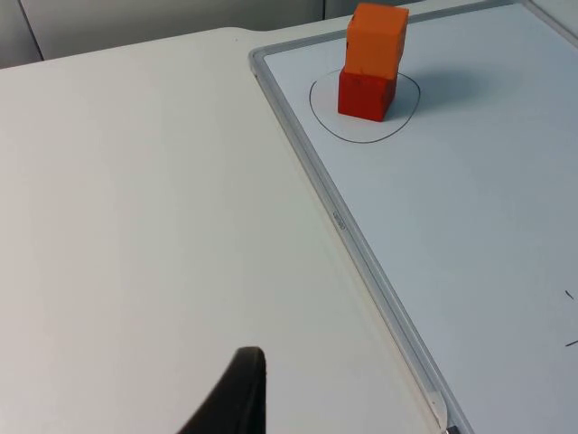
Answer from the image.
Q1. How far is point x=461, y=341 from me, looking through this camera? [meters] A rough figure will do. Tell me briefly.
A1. About 0.43 m.

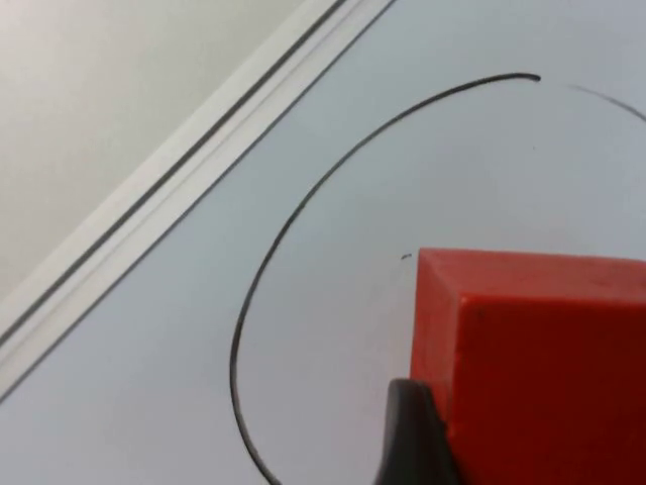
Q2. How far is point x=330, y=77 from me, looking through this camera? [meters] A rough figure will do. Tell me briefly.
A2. About 0.17 m.

